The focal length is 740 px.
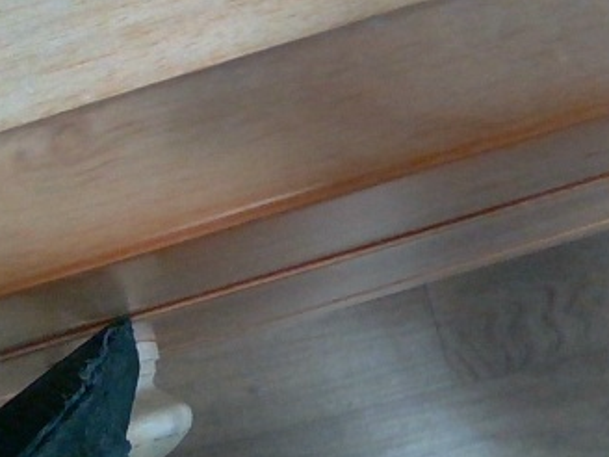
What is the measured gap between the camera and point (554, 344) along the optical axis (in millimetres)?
436

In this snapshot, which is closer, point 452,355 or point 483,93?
point 483,93

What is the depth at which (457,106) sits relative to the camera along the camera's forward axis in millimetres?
67

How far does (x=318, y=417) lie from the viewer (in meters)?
0.456

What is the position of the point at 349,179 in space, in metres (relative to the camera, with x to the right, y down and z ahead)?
(0.004, -0.005, 0.068)

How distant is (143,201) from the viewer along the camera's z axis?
75 mm

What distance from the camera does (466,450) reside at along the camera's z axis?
437 millimetres

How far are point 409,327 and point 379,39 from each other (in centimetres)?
39.6

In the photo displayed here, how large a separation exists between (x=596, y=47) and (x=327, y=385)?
16.06 inches

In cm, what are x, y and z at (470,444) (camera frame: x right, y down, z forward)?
(9.8, 12.7, 43.7)

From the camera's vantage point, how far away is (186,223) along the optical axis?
2.96 inches

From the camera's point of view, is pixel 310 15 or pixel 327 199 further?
pixel 310 15

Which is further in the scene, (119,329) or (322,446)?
(322,446)

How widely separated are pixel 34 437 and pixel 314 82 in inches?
1.79

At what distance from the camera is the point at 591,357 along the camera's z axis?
43.1cm

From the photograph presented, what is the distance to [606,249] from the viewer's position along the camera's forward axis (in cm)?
43.8

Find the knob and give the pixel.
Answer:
(149,415)
